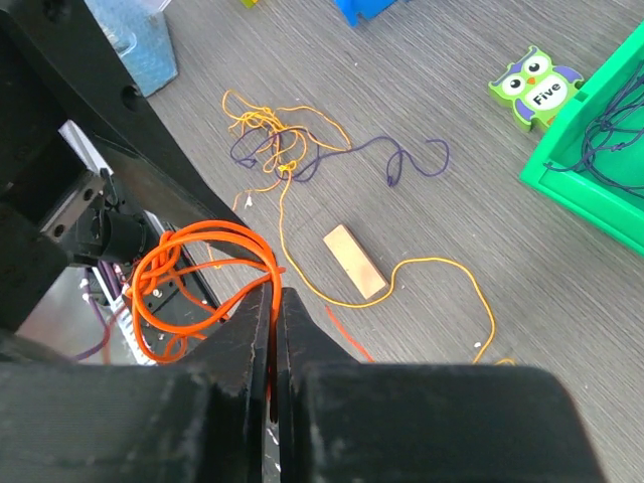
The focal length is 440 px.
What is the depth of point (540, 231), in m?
0.366
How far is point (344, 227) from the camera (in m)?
0.432
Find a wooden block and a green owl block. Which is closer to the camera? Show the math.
Wooden block: at (358, 266), depth ≈ 41.8 cm
Green owl block: at (535, 88), depth ≈ 36.5 cm
Comparison: 36.5 < 41.8
Closer to the camera: green owl block
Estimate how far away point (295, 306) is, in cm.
11.9
